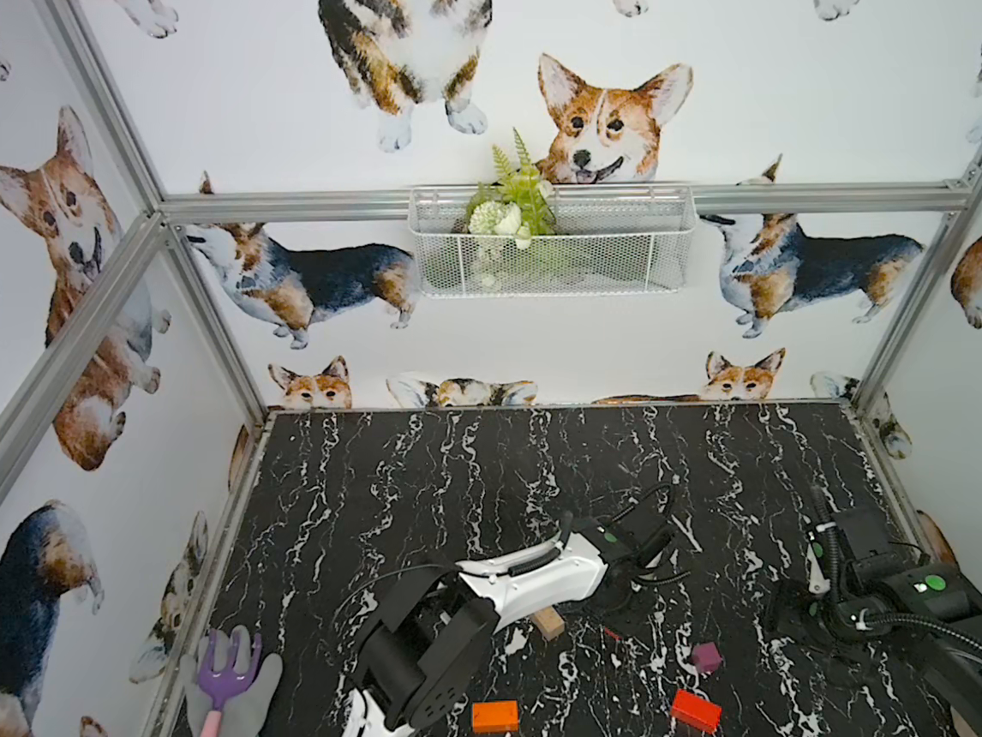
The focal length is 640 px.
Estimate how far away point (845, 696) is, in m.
0.89
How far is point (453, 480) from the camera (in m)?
1.13
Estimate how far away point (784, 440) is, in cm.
119.5
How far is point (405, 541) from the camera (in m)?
1.05
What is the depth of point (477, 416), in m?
1.23
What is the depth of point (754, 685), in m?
0.90
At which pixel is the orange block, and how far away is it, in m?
(489, 717), 0.851 m
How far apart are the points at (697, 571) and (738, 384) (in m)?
0.43
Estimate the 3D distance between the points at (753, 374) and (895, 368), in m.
0.25
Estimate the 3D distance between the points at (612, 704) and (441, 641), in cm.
43.5
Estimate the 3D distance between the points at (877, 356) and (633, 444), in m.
0.48
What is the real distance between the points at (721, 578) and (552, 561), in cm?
47.2
